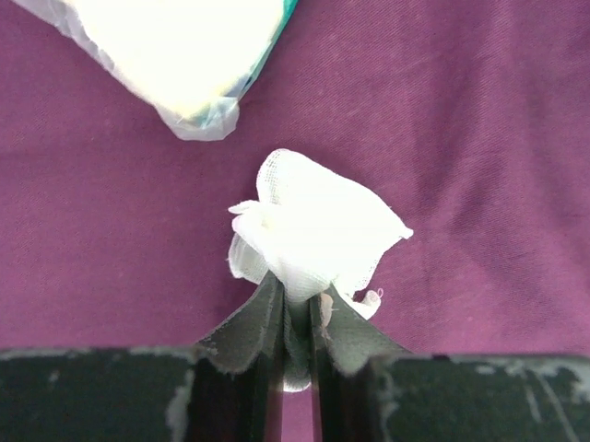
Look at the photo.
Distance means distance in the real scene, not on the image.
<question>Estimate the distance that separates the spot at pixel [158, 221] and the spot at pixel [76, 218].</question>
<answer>3 cm</answer>
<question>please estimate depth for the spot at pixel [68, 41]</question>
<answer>14 cm</answer>
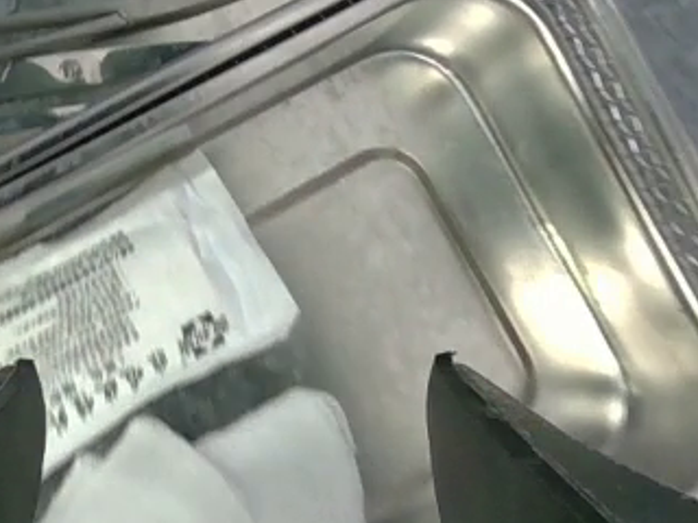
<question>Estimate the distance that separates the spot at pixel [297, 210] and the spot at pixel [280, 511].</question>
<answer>8 cm</answer>
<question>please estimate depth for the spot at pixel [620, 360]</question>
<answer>29 cm</answer>
